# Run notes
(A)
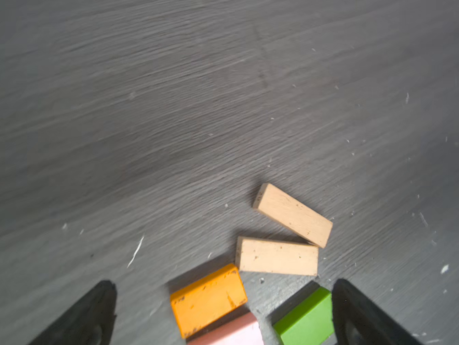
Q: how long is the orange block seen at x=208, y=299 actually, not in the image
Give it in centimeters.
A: 5.8
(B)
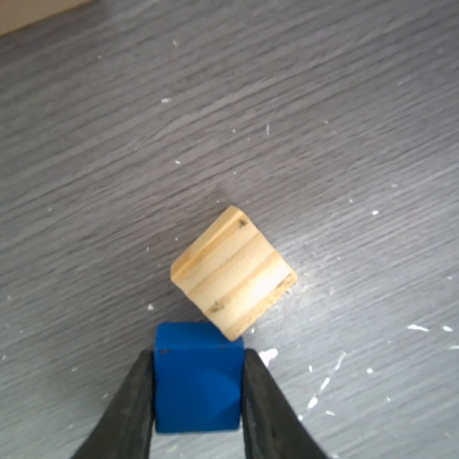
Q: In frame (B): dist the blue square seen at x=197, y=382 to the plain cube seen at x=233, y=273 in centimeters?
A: 3.4
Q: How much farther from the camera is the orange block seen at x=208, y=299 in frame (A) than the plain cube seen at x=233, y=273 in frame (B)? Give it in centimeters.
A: 10.2
